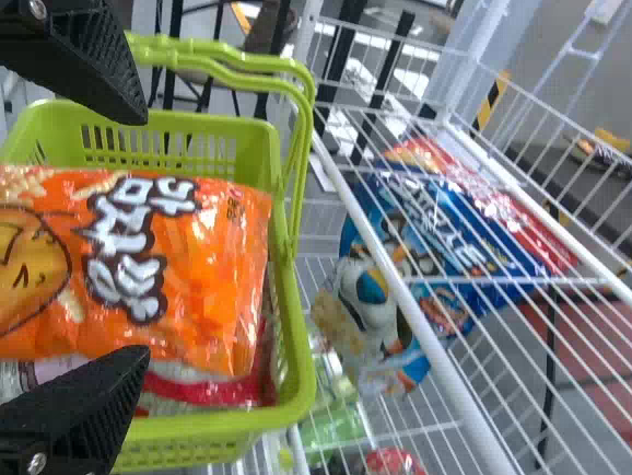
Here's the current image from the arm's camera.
- depth from camera for the spot at 448,245
(Unit: inches) No need to be exact. Number only.
= 19
- Checking: how far is the spot at 54,403 from my camera right now, in inches? No need to be exact. Number only.
= 5
- Compute the depth of the spot at 27,453 in camera coordinates. (Unit: inches) No need to be exact. Number only.
= 4
- The spot at 439,158 — depth, in inches? No need to be exact. Number only.
= 23
- Now find how far the spot at 448,245 is from the spot at 27,453. (Unit: inches) No need to be exact. Number only.
= 18
- So how far away from us is the spot at 48,261 in this picture, in inches? No need to be exact. Number only.
= 10
- What distance separates the spot at 48,261 from the spot at 300,342, in inches? No need to be exact. Number only.
= 7
